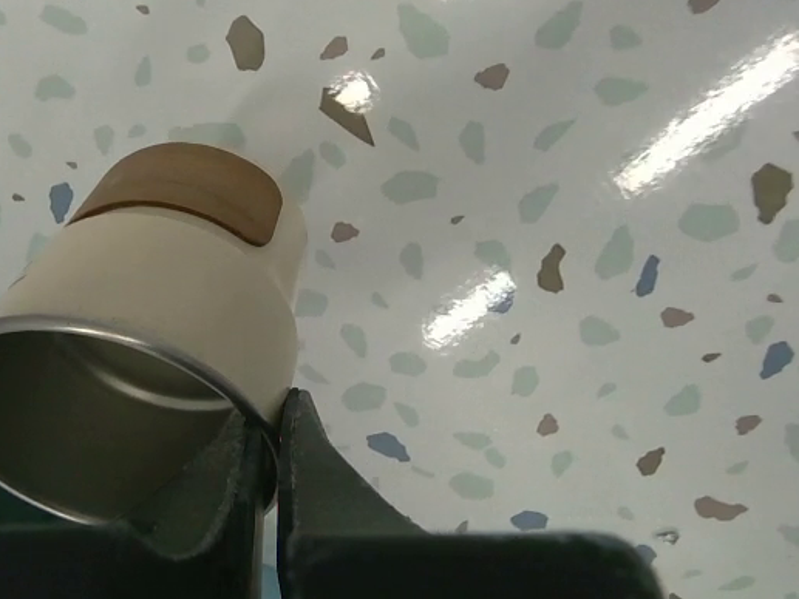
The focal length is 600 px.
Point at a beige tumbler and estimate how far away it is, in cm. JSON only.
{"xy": [144, 329], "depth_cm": 11.0}
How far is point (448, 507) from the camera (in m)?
0.283
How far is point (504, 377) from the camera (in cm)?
25.0
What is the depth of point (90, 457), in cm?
15.9
